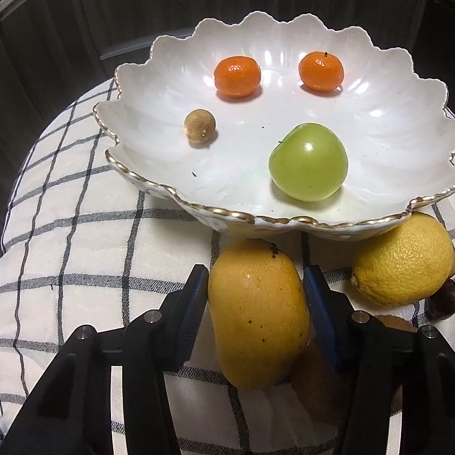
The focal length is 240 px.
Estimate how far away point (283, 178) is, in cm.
13.7
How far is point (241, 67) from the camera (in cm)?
19.7
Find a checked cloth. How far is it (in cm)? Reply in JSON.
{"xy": [96, 251], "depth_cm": 14.9}
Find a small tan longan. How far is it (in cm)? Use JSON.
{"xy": [200, 125], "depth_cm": 17.4}
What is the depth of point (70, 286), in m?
0.133
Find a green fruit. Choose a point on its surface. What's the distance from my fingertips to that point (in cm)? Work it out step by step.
Where the fingertips would meet: at (255, 272), depth ≈ 13.1 cm
Green fruit: at (308, 164), depth ≈ 13.0 cm
Ahead = object depth − fingertip depth = 13.0 − 13.1 = -0.1 cm
Right of the fingertips ≈ 2.9 cm
Down from the fingertips ≈ -5.9 cm
Total distance = √(ahead² + right² + down²) = √((-0.1)² + 2.9² + (-5.9)²) = 6.6 cm
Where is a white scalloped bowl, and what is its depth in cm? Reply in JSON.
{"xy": [400, 140], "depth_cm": 18.1}
